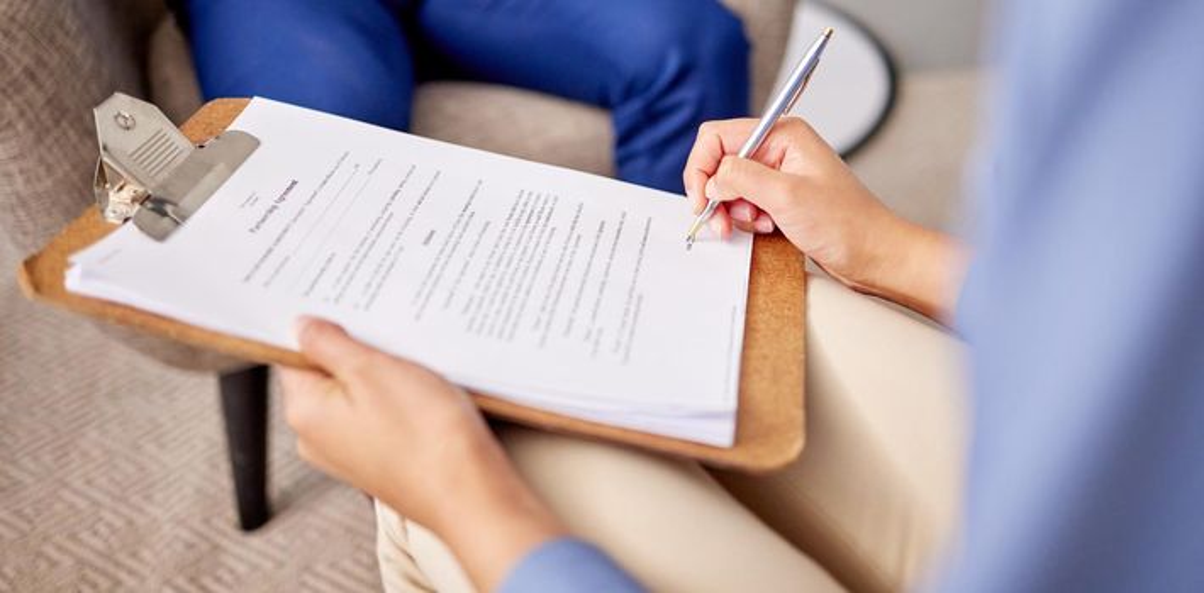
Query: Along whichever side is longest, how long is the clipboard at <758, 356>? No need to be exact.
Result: At full length, the clipboard at <758, 356> measures close to 13 inches.
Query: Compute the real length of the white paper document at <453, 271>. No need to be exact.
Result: In the real world, the longest dimension of the white paper document at <453, 271> is about 11 inches.
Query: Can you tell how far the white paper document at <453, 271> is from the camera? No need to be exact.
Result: In camera coordinates, the white paper document at <453, 271> has a depth of 24 inches.
